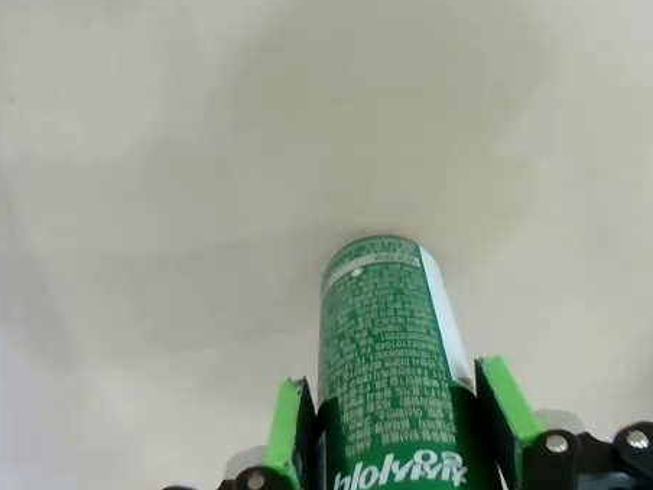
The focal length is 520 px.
Of the spot at pixel (493, 247) and the spot at pixel (132, 51), the one nearer the lens is the spot at pixel (132, 51).
Along the camera's viewing axis, the spot at pixel (568, 367) is 275 millimeters out.
The depth of the spot at pixel (343, 308) is 172 millimeters.
The distance from the camera to the spot at pixel (403, 164) is 216 millimeters.
